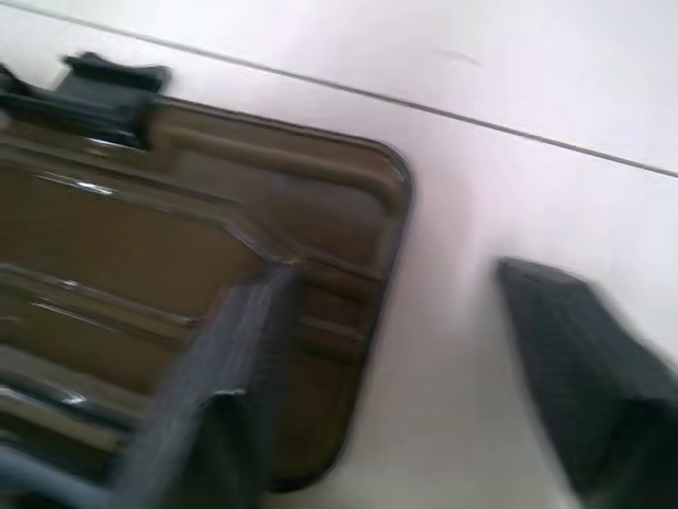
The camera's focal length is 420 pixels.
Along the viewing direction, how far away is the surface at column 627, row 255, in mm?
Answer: 102 mm.
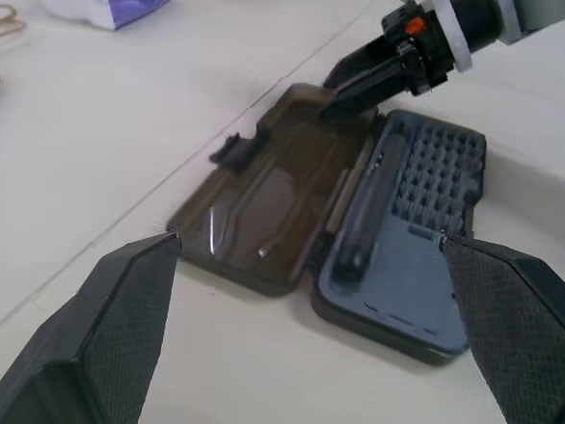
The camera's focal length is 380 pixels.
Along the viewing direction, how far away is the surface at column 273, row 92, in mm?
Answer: 366 mm.
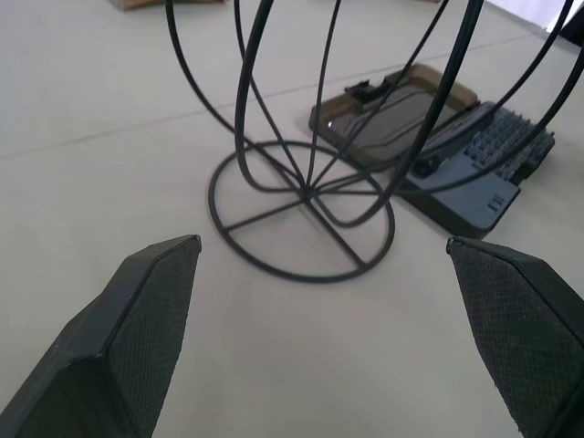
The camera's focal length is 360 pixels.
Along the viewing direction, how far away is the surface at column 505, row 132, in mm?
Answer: 350 mm.
